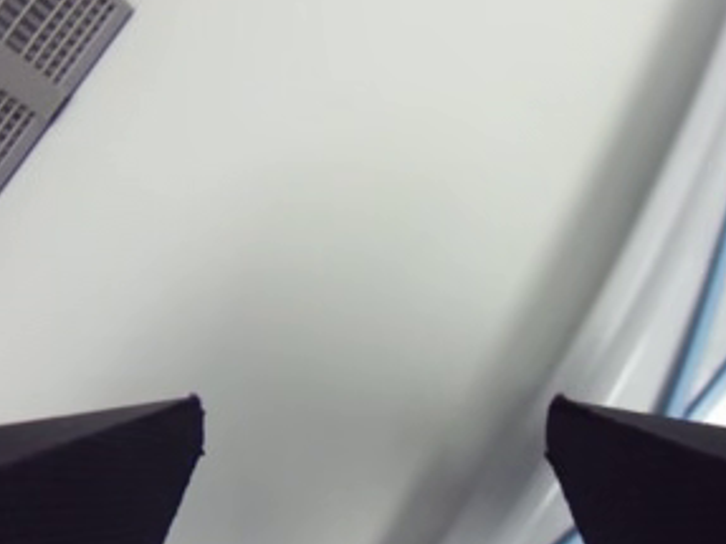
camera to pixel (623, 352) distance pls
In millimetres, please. The depth is 173 mm.
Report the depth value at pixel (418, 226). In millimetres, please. Its depth is about 210 mm.
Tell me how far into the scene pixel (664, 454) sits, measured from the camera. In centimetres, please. It's 6.5 cm away.
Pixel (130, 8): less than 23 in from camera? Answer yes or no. yes
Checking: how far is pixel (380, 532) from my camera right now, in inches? About 7.3 in from the camera.
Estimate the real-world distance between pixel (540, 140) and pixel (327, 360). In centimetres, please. I'd say 11.3 cm.
